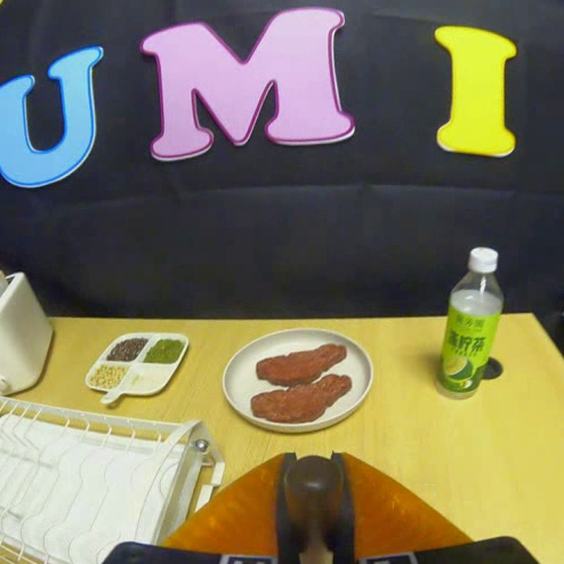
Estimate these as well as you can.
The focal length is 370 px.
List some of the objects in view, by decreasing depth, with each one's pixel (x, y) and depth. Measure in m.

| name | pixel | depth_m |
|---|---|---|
| yellow letter I | [475, 125] | 0.526 |
| white divided tray | [139, 378] | 0.479 |
| brown steak | [301, 367] | 0.470 |
| white round plate | [240, 381] | 0.465 |
| purple letter M | [293, 54] | 0.461 |
| brown steak | [307, 402] | 0.416 |
| green plastic bottle | [476, 303] | 0.353 |

